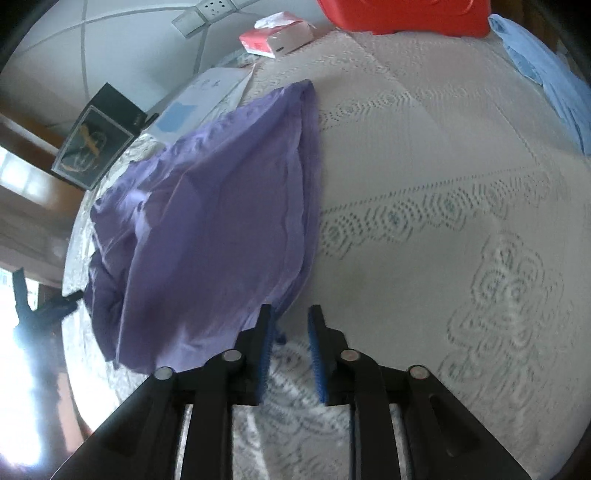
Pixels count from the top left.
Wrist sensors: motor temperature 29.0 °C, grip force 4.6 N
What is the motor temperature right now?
The motor temperature is 29.0 °C.

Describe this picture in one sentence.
A dark two-fingered gripper reaches over a table with a white lace tablecloth, where a folded purple cloth lies near a dark box, a small red-and-white box, a red object and some light blue fabric.

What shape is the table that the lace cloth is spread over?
The table looks round, with a curved edge.

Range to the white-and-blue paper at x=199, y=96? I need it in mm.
About 308 mm.

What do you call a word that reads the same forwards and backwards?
A palindrome

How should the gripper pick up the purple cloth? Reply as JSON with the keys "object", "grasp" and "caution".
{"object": "purple cloth", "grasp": "pinch a corner or folded edge and lift slowly", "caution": "avoid catching the lace tablecloth underneath"}

